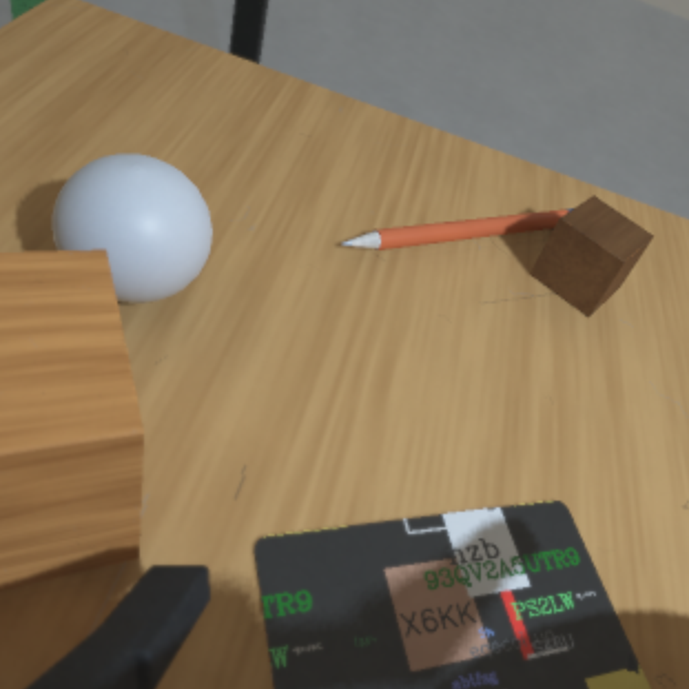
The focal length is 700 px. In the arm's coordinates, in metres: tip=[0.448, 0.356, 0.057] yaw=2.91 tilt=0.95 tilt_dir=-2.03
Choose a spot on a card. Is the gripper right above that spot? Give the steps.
Card: pixel (439, 636)
Where the gripper would land if lowered straight down: (420, 660)
Gap right in the picture ≈ 0.005 m
Gap up in the picture ≈ 0.005 m
Picture right, in the arm's axes = (cos(yaw), sin(yaw)) = (cos(2.91), sin(2.91)) = (-0.973, 0.230)
Picture up, in the arm's axes = (-sin(yaw), cos(yaw)) = (-0.230, -0.973)
Move = gap right · picture right + gap up · picture up = 0.005 · (-0.973, 0.230) + 0.005 · (-0.230, -0.973) = (-0.006, -0.004) m
Goal = tip + move = (0.448, 0.356) + (-0.006, -0.004) = (0.442, 0.352) m
Length of the move = √((-0.006)² + (-0.004)²) = 0.007 m
Lined up (within 0.02 m)? 0.007 < 0.02, so yes
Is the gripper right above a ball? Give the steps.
Ball: pixel (136, 224)
Where the gripper would land if lowered straight down: (420, 660)
Gap right in the picture ≈ -0.083 m
Gap up in the picture ≈ 0.082 m
Picture right, in the arm's axes = (cos(yaw), sin(yaw)) = (cos(2.91), sin(2.91)) = (-0.973, 0.230)
Picture up, in the arm's axes = (-sin(yaw), cos(yaw)) = (-0.230, -0.973)
Move = gap right · picture right + gap up · picture up = -0.083 · (-0.973, 0.230) + 0.082 · (-0.230, -0.973) = (0.062, -0.099) m
Goal = tip + move = (0.448, 0.356) + (0.062, -0.099) = (0.510, 0.257) m
Length of the move = √(0.062² + (-0.099)²) = 0.117 m
Lined up (within 0.02 m)? 0.117 ≥ 0.02, so no
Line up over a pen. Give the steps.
Pen: pixel (457, 231)
Where the gripper would land if lowered straight down: (420, 660)
Gap right in the picture ≈ 0.012 m
Gap up in the picture ≈ 0.154 m
Picture right, in the arm's axes = (cos(yaw), sin(yaw)) = (cos(2.91), sin(2.91)) = (-0.973, 0.230)
Picture up, in the arm's axes = (-sin(yaw), cos(yaw)) = (-0.230, -0.973)
Move = gap right · picture right + gap up · picture up = 0.012 · (-0.973, 0.230) + 0.154 · (-0.230, -0.973) = (-0.047, -0.147) m
Goal = tip + move = (0.448, 0.356) + (-0.047, -0.147) = (0.401, 0.209) m
Length of the move = √((-0.047)² + (-0.147)²) = 0.154 m
Lined up before moving (within 0.02 m)? 0.154 ≥ 0.02, so no
